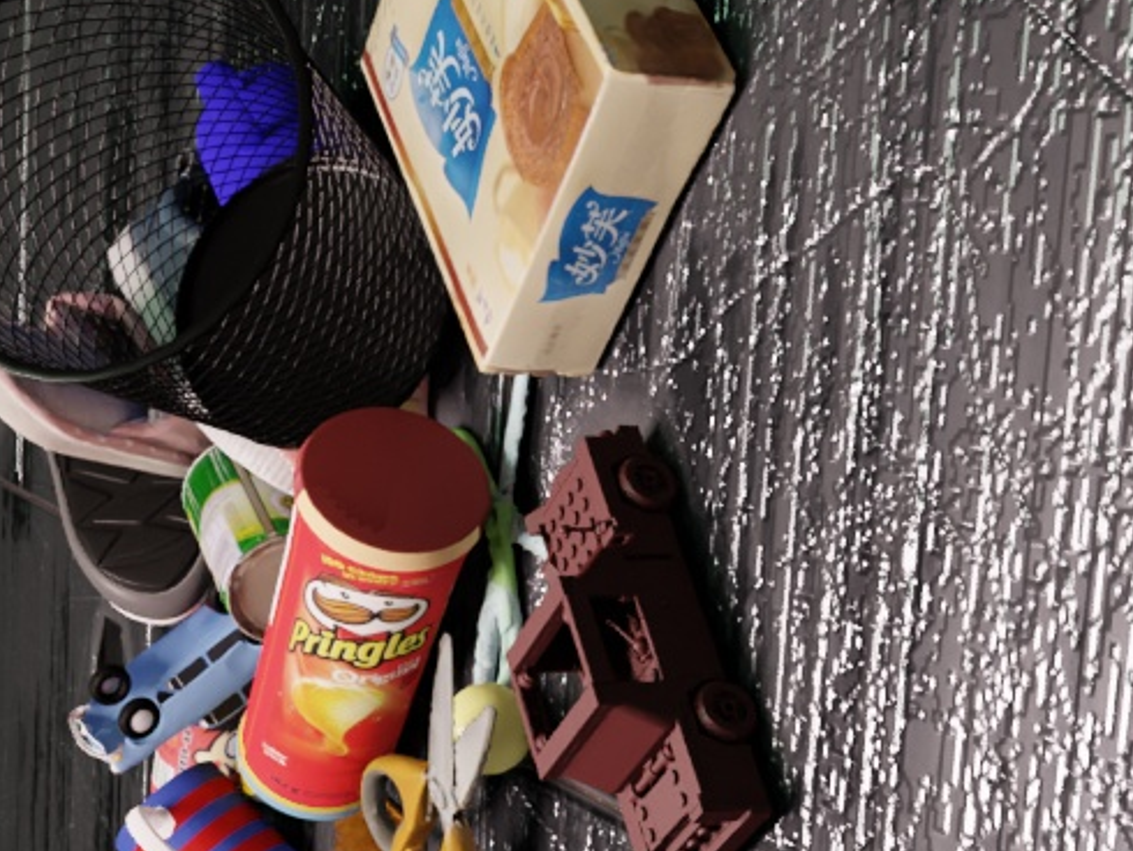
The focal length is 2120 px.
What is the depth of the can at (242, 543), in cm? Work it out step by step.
Opposite edges: (196, 458), (264, 632)
True size across the view ≈ 10.2 cm
Apparent size = sqrt((264 - 196)^2 + (632 - 458)^2) = 187 px
Distance = focal length * true size / apparent size = 2120 * 10.2 / 187 = 115.6 cm
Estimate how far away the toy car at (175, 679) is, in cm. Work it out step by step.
Opposite edges: (76, 746), (243, 632)
True size across the view ≈ 11.3 cm
Apparent size = sqrt((243 - 76)^2 + (746 - 632)^2) = 202 px
Distance = focal length * true size / apparent size = 2120 * 11.3 / 202 = 118.6 cm
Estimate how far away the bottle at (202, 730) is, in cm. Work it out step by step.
Opposite edges: (242, 680), (149, 793)
True size across the view ≈ 8.7 cm
Apparent size = sqrt((242 - 149)^2 + (793 - 680)^2) = 146 px
Distance = focal length * true size / apparent size = 2120 * 8.7 / 146 = 126.3 cm
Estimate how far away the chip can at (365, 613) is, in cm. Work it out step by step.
Opposite edges: (406, 409), (318, 820)
True size across the view ≈ 19.7 cm
Apparent size = sqrt((406 - 318)^2 + (820 - 409)^2) = 420 px
Distance = focal length * true size / apparent size = 2120 * 19.7 / 420 = 99.4 cm
